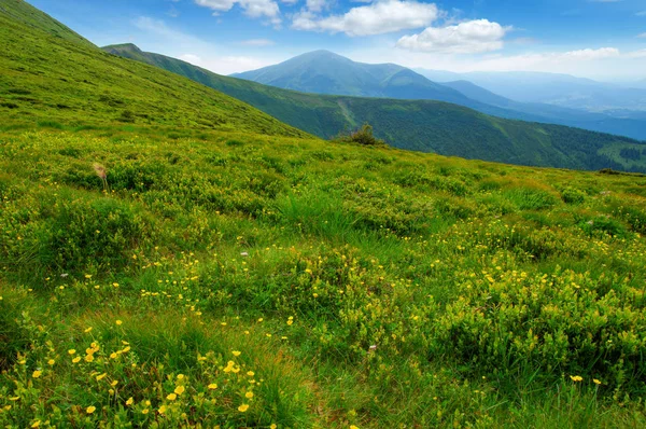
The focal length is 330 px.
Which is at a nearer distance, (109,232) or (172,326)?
(172,326)

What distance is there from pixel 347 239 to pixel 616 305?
13.9 ft

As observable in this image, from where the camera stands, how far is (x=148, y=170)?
30.7 feet

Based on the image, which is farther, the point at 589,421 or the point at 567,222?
the point at 567,222

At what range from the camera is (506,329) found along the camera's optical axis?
3.92 meters

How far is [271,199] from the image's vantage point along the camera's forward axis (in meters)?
8.60

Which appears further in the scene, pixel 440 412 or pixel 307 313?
pixel 307 313

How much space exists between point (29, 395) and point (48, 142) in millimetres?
13031

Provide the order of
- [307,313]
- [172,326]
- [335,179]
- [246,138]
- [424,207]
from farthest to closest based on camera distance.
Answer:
[246,138] → [335,179] → [424,207] → [307,313] → [172,326]

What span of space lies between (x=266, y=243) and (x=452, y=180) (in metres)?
9.09

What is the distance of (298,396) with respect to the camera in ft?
8.96

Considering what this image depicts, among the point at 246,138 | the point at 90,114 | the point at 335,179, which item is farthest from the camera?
the point at 90,114

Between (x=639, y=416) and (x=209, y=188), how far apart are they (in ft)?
27.7

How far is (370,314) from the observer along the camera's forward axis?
443 centimetres

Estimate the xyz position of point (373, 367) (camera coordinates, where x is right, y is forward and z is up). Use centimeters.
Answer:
(56, 364, -169)

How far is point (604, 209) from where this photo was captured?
10.6 metres

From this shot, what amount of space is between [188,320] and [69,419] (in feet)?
3.84

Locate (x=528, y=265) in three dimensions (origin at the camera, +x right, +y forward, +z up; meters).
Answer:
(3.60, 5.76, -0.90)

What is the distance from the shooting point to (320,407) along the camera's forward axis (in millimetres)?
2975

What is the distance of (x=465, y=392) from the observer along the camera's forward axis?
10.8 ft

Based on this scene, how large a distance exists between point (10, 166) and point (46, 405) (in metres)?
9.43

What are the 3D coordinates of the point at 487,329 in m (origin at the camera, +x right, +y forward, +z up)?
(1.97, 3.94, -1.38)

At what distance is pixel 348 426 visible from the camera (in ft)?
9.33
